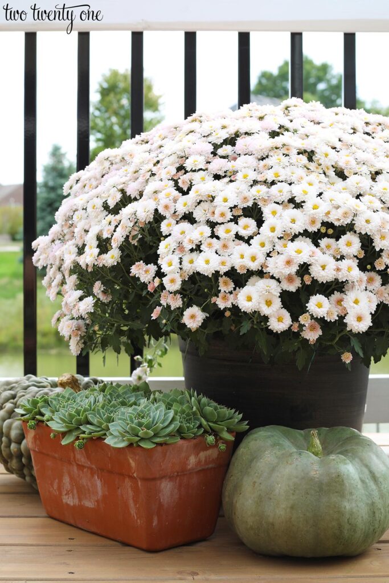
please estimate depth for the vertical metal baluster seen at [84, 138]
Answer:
approximately 1.934 metres
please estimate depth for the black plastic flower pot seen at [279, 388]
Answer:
approximately 1.508 metres
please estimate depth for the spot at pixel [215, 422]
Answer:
approximately 1.395 metres
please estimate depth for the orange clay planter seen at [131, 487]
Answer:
approximately 1.345 metres
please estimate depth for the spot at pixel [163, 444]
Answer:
approximately 1.327 metres
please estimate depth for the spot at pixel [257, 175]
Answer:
approximately 1.455 metres
